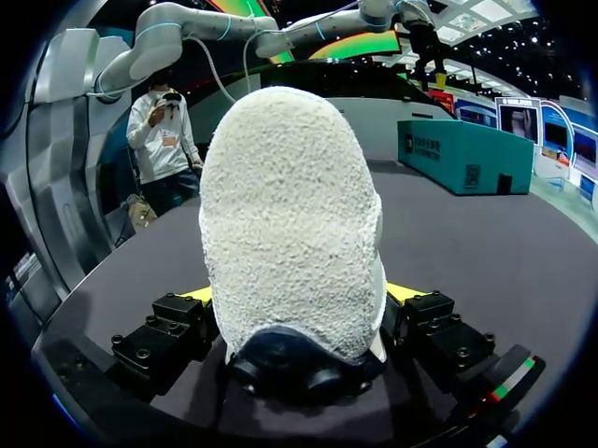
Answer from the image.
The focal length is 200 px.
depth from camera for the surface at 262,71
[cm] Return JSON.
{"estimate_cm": 217.3}
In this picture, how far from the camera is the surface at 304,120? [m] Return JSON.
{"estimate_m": 0.055}
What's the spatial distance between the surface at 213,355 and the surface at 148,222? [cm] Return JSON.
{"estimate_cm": 185.2}
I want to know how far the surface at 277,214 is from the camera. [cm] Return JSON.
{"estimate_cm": 5.6}
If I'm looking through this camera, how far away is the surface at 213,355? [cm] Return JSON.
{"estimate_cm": 9.3}
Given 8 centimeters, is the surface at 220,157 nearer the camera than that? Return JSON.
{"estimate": true}
